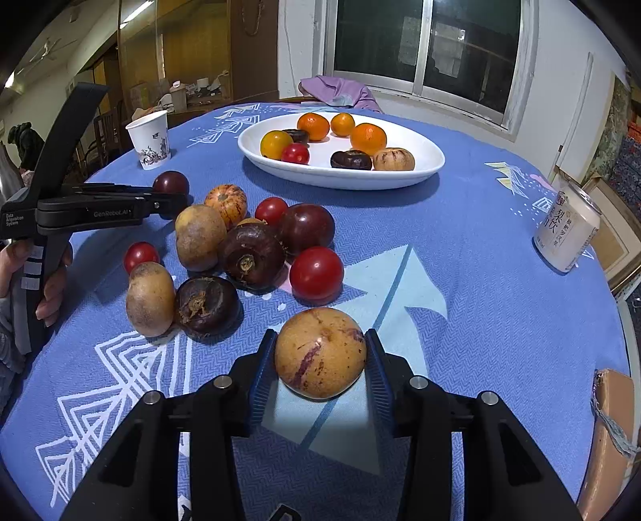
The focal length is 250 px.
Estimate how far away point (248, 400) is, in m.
0.070
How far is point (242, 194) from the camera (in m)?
0.185
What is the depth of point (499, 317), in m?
0.147
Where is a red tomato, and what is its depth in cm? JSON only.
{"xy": [317, 272], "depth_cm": 13.8}
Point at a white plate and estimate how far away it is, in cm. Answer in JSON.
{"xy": [406, 136], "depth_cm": 31.7}
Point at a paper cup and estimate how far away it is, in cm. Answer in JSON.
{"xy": [148, 132], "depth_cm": 24.9}
